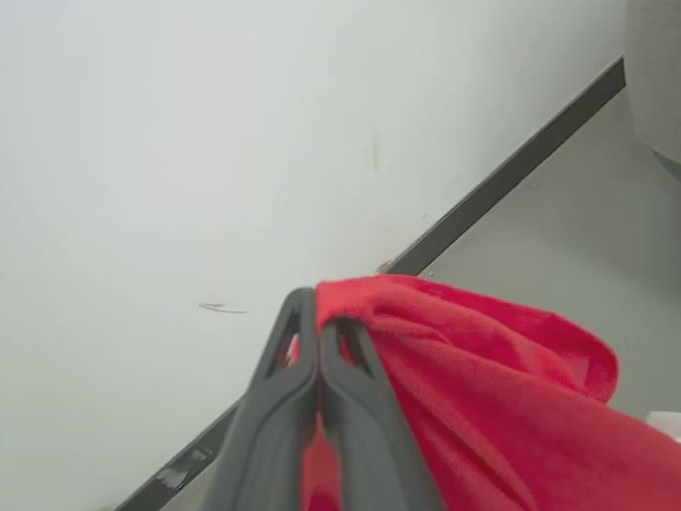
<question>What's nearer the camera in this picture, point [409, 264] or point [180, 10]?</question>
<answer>point [180, 10]</answer>
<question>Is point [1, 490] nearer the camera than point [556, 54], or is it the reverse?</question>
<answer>point [1, 490]</answer>
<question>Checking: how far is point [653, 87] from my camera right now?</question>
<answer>0.462 meters</answer>
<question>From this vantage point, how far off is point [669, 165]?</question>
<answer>0.510 meters</answer>
